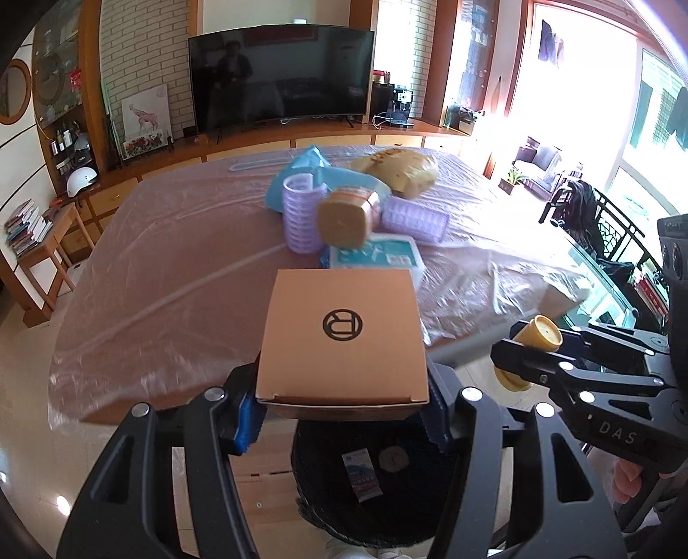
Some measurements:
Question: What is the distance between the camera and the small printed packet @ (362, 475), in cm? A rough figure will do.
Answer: 37 cm

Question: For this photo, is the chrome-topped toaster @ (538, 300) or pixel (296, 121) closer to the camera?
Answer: I don't see any chrome-topped toaster in this image.

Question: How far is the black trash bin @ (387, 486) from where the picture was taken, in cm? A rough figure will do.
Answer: 36 cm

